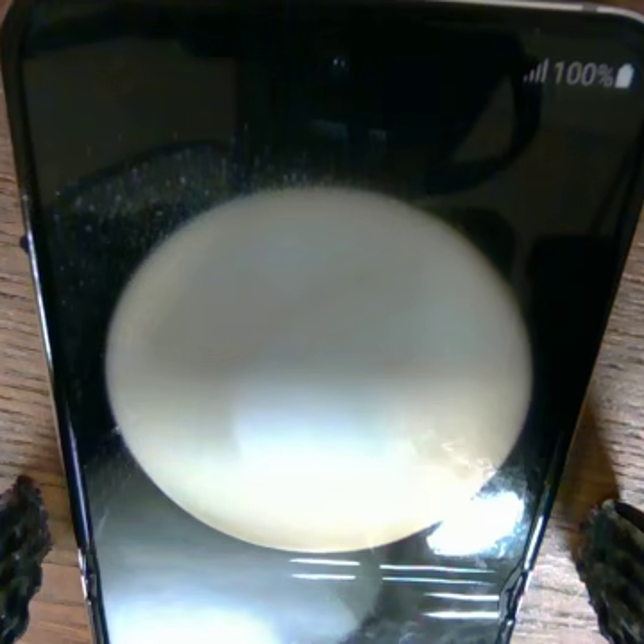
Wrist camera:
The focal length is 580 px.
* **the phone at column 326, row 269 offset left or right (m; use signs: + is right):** 0.001
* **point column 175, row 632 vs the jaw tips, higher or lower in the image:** lower
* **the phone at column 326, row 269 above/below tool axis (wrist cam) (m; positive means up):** 0.047
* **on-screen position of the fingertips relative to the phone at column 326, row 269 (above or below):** below
